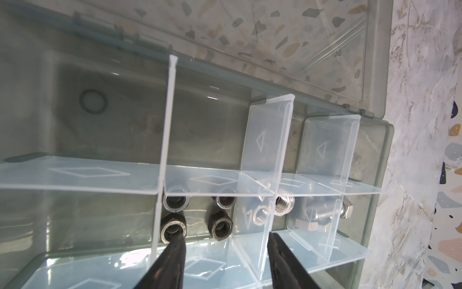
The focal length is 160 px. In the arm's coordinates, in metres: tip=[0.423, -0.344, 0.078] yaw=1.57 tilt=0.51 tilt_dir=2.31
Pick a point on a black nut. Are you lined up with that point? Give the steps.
Black nut: pixel (220, 223)
Spot straight below the gripper: (200, 202)
Error right in the picture ≈ 0.018 m
Error up in the picture ≈ -0.022 m
Picture right, in the arm's axes = (cos(yaw), sin(yaw)) = (cos(1.57), sin(1.57)) = (0.001, 1.000)
Picture up, in the arm's axes = (-sin(yaw), cos(yaw)) = (-1.000, 0.001)
Move = error right × picture right + error up × picture up = 0.018 × (0.001, 1.000) + (-0.022) × (-1.000, 0.001) = (0.022, 0.018) m
Goal = tip + move = (0.423, -0.344) + (0.022, 0.018) = (0.445, -0.326) m
Length of the move = √(0.022² + 0.018²) = 0.028 m
Lined up (within 0.02 m)? 0.028 ≥ 0.02, so no
